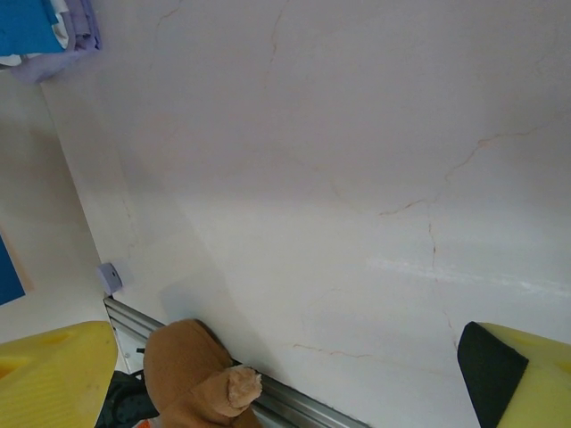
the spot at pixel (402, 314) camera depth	0.269 meters.
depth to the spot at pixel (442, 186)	0.219 meters.
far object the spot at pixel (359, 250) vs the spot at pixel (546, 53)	The spot at pixel (359, 250).
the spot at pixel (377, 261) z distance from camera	0.268 meters.
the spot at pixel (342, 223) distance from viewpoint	0.278 meters.
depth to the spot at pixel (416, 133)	0.219 meters.
